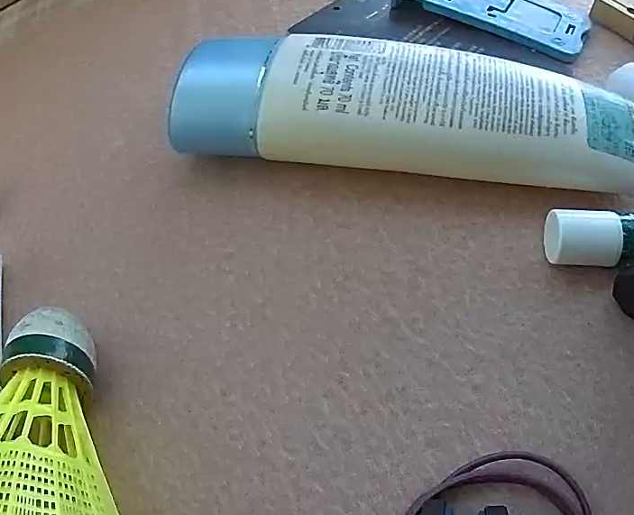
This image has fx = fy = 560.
which of the pink tabletop seen at [281, 344] and the yellow shuttlecock seen at [29, 507] does the camera see from farther away
Answer:
The pink tabletop.
what is distance of the point at [574, 8] to the camera
Use metres. No need to be exact.
Answer:
About 0.21 m.
What's the z-distance of the point at [379, 336] from the camera? Use metres. No need to be exact.
Answer:
About 0.14 m.
Checking: how far is the point at [199, 187] from my camera right now? Use metres. No need to be exact.
Answer:
About 0.17 m.
Is the point at [199, 497] in excess of 0.071 m from the lens?
Answer:
Yes.
How far is the point at [519, 237] from where the picture was taken? Use metres. No need to be exact.
Answer:
About 0.15 m.
Please tell me the depth of the point at [434, 72] as seen from the camera. Use metres. No need to be exact.
Answer:
About 0.15 m.
